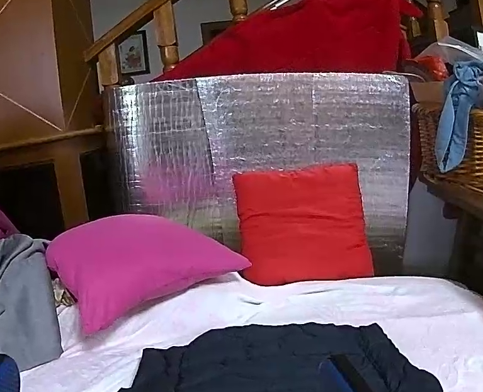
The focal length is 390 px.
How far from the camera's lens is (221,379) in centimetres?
54.8

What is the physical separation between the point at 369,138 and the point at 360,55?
280 millimetres

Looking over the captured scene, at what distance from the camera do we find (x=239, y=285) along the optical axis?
96.9cm

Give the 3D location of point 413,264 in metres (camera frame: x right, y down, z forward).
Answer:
(0.672, 0.236, 1.369)

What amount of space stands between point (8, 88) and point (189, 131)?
61.2 centimetres

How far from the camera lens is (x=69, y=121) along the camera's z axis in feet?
3.574

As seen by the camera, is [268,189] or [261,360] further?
[268,189]

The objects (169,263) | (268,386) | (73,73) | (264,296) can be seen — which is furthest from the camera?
(73,73)

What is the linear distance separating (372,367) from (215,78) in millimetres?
974

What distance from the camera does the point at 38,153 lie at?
3.442 feet

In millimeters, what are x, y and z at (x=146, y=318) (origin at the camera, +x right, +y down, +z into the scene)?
(-214, 280, 832)

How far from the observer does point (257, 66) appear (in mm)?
1236

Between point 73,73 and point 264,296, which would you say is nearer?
point 264,296

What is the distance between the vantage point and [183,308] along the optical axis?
33.70 inches

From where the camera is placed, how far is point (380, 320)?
82.4cm

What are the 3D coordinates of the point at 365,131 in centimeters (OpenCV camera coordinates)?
(42.0, -22.2, 125.4)

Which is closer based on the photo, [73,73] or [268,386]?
[268,386]

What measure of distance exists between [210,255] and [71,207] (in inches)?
20.21

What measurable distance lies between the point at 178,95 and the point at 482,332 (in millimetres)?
1113

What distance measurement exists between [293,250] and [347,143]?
1.378 feet

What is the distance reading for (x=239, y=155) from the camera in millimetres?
1303

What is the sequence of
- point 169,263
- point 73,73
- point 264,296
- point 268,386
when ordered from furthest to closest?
point 73,73, point 264,296, point 169,263, point 268,386

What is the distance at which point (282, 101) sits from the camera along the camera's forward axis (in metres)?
1.251
